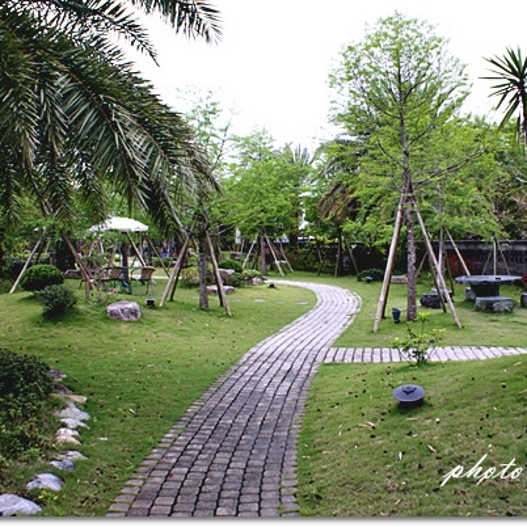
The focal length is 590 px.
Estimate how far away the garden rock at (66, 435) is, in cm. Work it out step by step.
Opposite edges: (55, 439), (80, 442)
True span: about 20.6 cm
Span in pixels = sqrt((80 - 55)^2 + (442 - 439)^2) = 25 px
Depth = focal length * true span / span in pixels = 590 * 20.6 / 25 = 486.2 cm
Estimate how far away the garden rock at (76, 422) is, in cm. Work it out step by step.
Opposite edges: (59, 420), (89, 427)
True span: about 26.4 cm
Span in pixels = sqrt((89 - 59)^2 + (427 - 420)^2) = 31 px
Depth = focal length * true span / span in pixels = 590 * 26.4 / 31 = 502.5 cm
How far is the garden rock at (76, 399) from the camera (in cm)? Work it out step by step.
Opposite edges: (63, 396), (86, 401)
True span: about 21.4 cm
Span in pixels = sqrt((86 - 63)^2 + (401 - 396)^2) = 24 px
Depth = focal length * true span / span in pixels = 590 * 21.4 / 24 = 526.1 cm
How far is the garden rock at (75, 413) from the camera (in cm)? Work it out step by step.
Opposite edges: (56, 412), (90, 417)
True span: about 28.7 cm
Span in pixels = sqrt((90 - 56)^2 + (417 - 412)^2) = 34 px
Depth = focal length * true span / span in pixels = 590 * 28.7 / 34 = 498.0 cm
